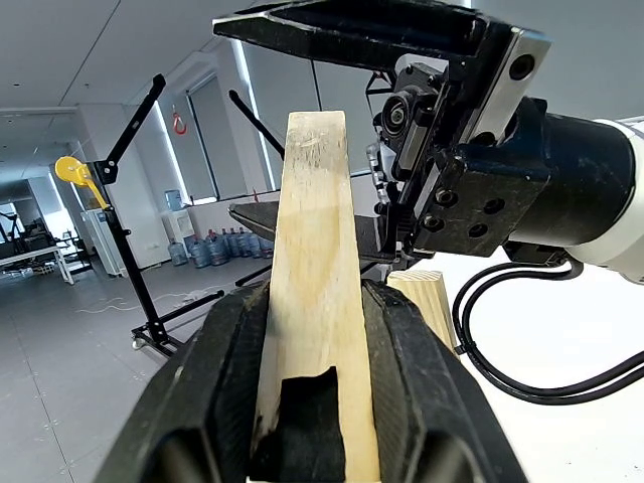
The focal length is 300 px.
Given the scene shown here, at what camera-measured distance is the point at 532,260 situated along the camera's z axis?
158mm

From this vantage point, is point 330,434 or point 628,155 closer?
point 330,434

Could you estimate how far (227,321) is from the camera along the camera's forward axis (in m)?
0.069

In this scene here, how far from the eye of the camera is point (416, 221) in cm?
12.6

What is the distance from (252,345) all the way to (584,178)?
0.460 ft

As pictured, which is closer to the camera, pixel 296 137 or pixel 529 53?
pixel 529 53

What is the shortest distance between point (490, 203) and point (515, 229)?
0.090 feet

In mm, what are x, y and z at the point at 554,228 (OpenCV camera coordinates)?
(101, -15, 132)

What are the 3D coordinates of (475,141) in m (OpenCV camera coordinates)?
(0.054, -0.043, 0.107)

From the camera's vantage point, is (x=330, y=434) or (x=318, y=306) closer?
(x=330, y=434)

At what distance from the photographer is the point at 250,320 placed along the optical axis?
7.3 centimetres

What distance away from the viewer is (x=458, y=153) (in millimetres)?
102

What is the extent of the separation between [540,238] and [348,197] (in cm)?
9.4

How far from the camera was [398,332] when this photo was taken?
6.7 cm

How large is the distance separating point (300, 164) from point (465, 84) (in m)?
0.064

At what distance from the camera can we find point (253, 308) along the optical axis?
7.6 cm

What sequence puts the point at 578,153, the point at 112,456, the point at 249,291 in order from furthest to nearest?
the point at 578,153 > the point at 249,291 > the point at 112,456

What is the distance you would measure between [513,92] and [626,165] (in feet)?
0.242

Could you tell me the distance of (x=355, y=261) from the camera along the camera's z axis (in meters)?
0.099

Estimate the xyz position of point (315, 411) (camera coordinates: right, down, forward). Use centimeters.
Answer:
(-0.1, 3.4, 7.1)

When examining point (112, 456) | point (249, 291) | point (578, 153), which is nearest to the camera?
point (112, 456)

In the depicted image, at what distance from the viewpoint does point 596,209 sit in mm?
131

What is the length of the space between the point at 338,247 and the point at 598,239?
131 millimetres
